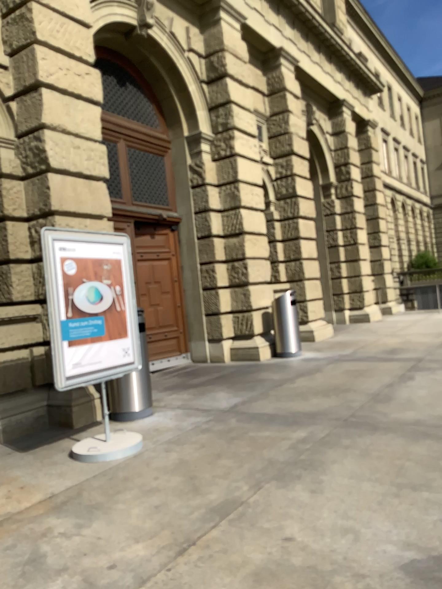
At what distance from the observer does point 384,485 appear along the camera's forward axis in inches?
123

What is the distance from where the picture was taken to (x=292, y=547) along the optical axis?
253 cm

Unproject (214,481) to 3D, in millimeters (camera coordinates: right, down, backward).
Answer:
(-43, 1394, -3496)

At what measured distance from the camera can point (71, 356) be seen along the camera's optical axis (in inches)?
169

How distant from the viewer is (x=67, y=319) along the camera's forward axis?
432 centimetres

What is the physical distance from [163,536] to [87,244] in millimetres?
2713

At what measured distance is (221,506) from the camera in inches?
121

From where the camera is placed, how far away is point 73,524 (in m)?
3.03

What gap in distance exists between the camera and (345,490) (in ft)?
10.2

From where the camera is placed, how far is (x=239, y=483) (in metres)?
3.40

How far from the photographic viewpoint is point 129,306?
4949 millimetres

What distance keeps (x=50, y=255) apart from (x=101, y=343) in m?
0.97

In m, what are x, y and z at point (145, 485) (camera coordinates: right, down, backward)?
(-0.55, 1.45, -3.56)

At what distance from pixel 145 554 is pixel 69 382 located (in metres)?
2.02

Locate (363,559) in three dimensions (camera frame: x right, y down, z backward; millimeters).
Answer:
(703, 1326, -2365)
